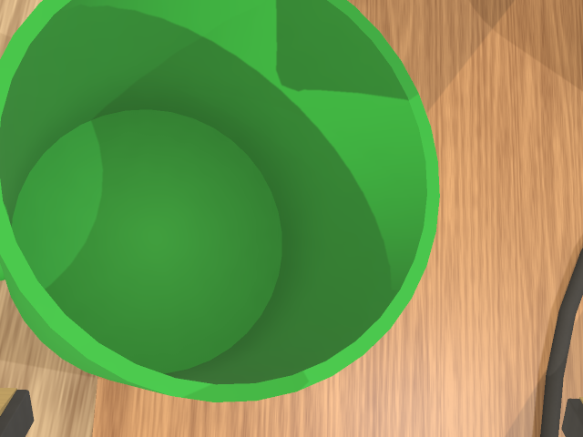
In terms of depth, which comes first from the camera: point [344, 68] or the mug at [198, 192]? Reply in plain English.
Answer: Point [344, 68] is closest.
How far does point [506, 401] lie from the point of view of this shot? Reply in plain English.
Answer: Around 24.7 cm.
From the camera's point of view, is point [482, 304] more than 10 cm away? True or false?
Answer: True.
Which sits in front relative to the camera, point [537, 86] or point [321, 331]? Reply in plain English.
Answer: Point [321, 331] is nearer the lens.
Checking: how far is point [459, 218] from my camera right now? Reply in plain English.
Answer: Depth: 25.4 cm.
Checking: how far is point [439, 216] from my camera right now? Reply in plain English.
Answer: The camera is 25.2 cm from point [439, 216].
